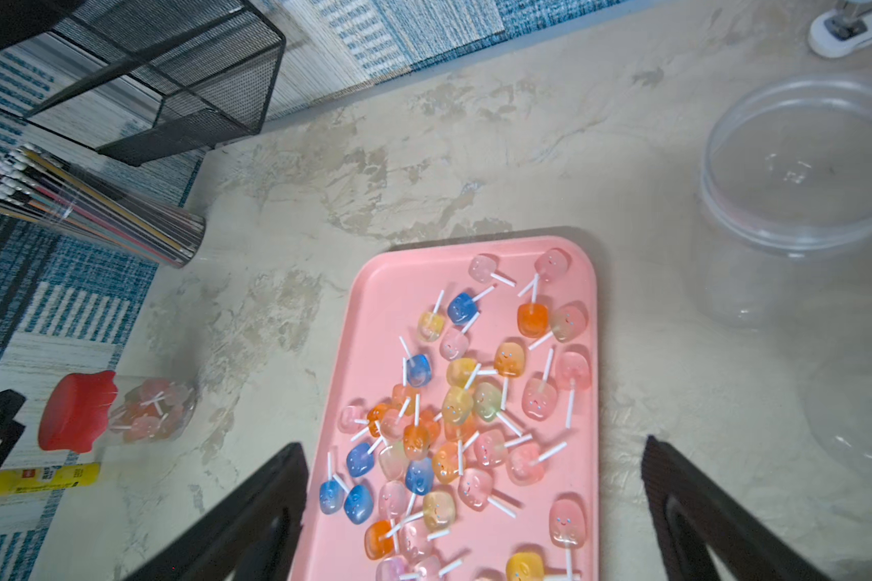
Drawing a vertical divider line midway between the stapler at (853, 28) and the red lid at (75, 415), which side of it is the stapler at (853, 28) on, left or right?
A: left
B: right
B: right
If the gripper were directly over the stapler at (853, 28) but should be over the red lid at (75, 415), which way should it shift to correct the error, right or left?
A: right
B: left
B: left
Applying a synthetic depth-of-field filter focused right near the lens, which would lose more detail, the stapler at (853, 28) or the red lid at (75, 415)?
A: the stapler
B: the red lid
B: the red lid
In a depth map where nearer surfaces are rendered brighter, which of the stapler at (853, 28) or the red lid at (75, 415) would appear darker?
A: the stapler
B: the red lid
B: the red lid
